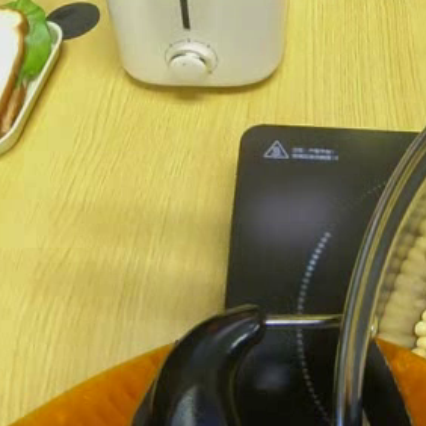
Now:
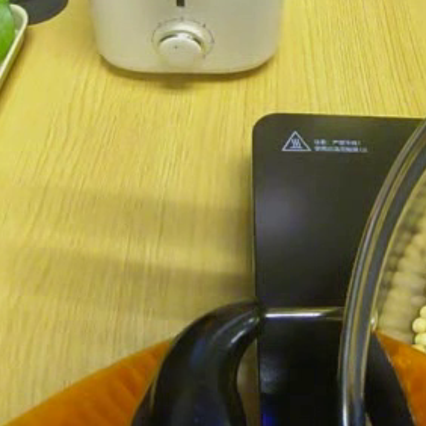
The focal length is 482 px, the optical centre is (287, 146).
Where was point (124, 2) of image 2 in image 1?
[139, 25]
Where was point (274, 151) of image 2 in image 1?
[257, 159]
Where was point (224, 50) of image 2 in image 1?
[228, 67]
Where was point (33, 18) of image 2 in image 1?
[68, 34]
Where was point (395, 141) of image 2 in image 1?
[368, 149]
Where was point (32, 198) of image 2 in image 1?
[60, 192]
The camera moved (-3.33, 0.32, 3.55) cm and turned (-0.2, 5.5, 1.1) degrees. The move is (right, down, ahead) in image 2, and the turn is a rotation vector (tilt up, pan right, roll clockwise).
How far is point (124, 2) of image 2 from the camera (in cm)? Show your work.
Match in image 1: (139, 25)
Lens distortion: too large to triangulate
Depth ≈ 23.9 cm
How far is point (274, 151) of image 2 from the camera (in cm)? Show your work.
Match in image 1: (257, 159)
Lens distortion: small
Corrected for the turn = (257, 159) rotated by (0.2, -5.5, -1.1) degrees = (210, 158)
Shift in x = 210 − 274 = -64 px
Pixels from centre = 210 − 287 = -77 px
Depth = (focal length × move right − pixels from centre × move ahead) ÷ shift = (482 × (-3.33) − (-77) × 3.55) ÷ (-64) = (-1605.06 − (-273.35)) ÷ (-64) = -1331.71 ÷ (-64) = 20.8 cm
